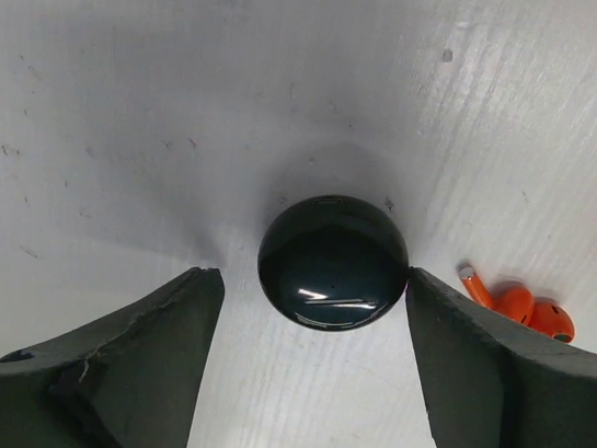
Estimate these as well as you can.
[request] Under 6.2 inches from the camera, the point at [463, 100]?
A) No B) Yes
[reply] B) Yes
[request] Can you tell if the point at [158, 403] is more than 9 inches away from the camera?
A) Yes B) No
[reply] B) No
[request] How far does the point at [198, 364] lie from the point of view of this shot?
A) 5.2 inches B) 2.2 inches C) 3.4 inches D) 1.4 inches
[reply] A) 5.2 inches
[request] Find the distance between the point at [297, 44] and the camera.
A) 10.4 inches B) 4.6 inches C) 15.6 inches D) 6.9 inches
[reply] B) 4.6 inches
